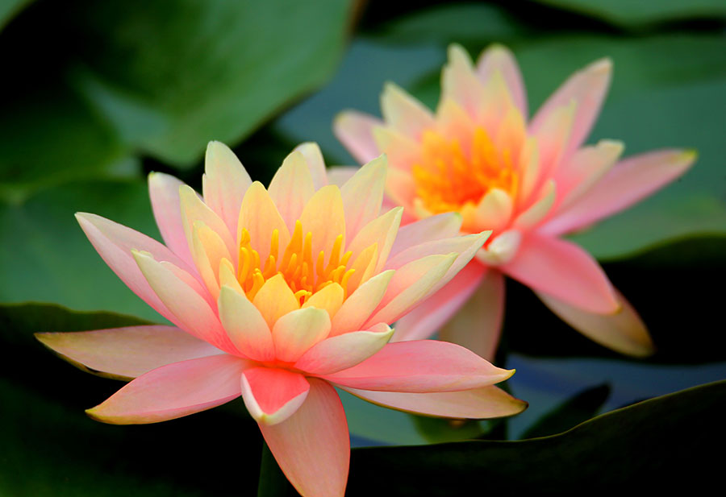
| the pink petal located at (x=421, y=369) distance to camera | 25.9 cm |
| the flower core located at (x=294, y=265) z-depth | 27.6 cm |
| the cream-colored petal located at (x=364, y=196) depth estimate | 28.1 cm |
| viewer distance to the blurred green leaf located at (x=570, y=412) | 34.6 cm |
